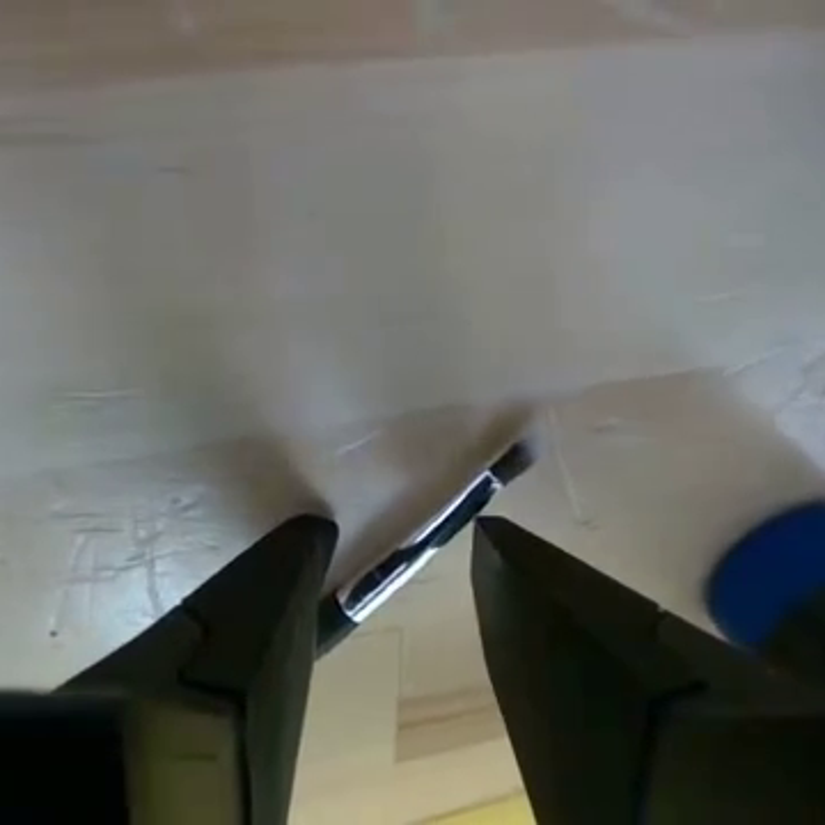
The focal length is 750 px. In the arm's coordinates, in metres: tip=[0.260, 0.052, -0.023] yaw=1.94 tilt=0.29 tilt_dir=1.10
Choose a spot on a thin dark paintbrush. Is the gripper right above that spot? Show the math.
Thin dark paintbrush: pixel (434, 544)
Going straight down, the gripper lands at: (398, 544)
Gap right in the picture ≈ 0.005 m
Gap up in the picture ≈ 0.001 m
Picture right, in the arm's axes = (cos(yaw), sin(yaw)) = (cos(1.94), sin(1.94)) = (-0.361, 0.933)
Picture up, in the arm's axes = (-sin(yaw), cos(yaw)) = (-0.933, -0.361)
Move = gap right × picture right + gap up × picture up = 0.005 × (-0.361, 0.933) + 0.001 × (-0.933, -0.361) = (-0.003, 0.004) m
Goal = tip + move = (0.260, 0.052) + (-0.003, 0.004) = (0.257, 0.056) m
Distance to move = √((-0.003)² + 0.004²) = 0.005 m
Lined up (within 0.02 m)? 0.005 < 0.02, so yes
